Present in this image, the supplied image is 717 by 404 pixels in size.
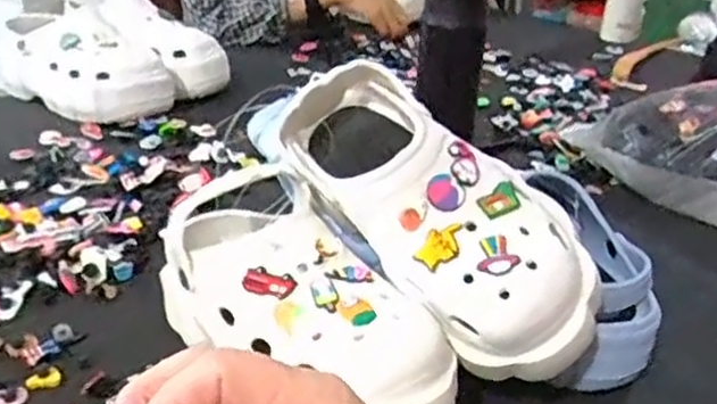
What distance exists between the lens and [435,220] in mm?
458

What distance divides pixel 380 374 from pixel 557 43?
1.35 meters

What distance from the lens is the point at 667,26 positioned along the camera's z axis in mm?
2550

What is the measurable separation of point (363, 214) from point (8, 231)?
14.50 inches

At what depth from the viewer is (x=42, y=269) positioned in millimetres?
641

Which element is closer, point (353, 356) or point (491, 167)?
point (353, 356)

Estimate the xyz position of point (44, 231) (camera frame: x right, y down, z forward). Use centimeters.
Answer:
(-27.8, 2.8, 68.6)

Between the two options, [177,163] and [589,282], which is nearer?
[589,282]

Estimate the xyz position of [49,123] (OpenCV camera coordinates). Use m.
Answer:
(-0.359, -0.089, 0.910)

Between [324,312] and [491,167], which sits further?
[491,167]

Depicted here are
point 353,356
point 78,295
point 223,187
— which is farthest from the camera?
point 78,295

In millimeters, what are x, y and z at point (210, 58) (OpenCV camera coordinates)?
(-194, -187, 1029)

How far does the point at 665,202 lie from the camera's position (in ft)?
2.65

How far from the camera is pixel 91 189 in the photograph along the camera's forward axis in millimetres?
783

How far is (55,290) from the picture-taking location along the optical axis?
616mm

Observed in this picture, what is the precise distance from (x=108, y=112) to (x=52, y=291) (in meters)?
0.36

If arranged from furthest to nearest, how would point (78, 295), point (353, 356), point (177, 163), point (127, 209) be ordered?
point (177, 163) > point (127, 209) > point (78, 295) > point (353, 356)

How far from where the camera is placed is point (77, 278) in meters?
0.63

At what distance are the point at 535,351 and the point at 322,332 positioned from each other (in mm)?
129

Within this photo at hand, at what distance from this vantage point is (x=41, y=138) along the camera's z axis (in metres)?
0.88

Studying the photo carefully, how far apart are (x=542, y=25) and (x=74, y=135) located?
1084 millimetres

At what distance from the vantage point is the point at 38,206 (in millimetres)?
725

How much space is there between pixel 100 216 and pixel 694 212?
60.3cm
